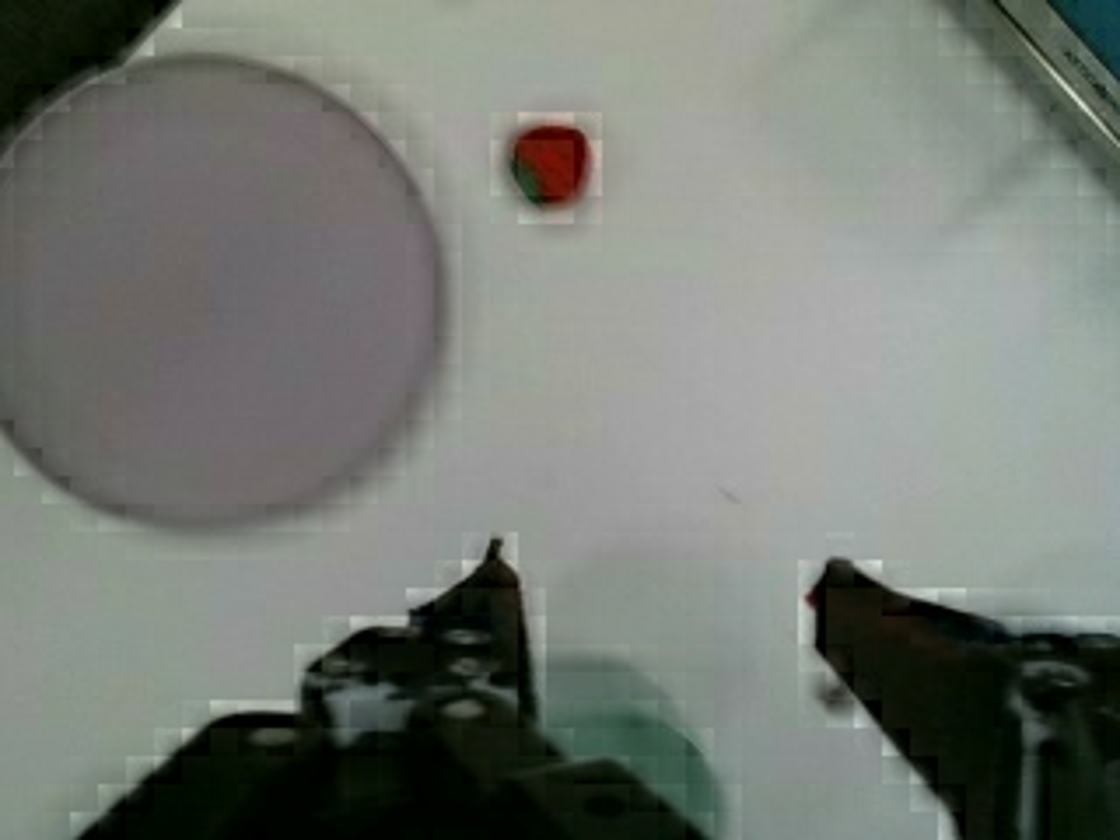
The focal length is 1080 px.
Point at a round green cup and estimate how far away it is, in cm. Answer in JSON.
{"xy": [635, 743], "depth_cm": 54.7}
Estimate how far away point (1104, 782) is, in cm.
10.0
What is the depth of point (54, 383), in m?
0.53
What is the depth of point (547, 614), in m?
0.55
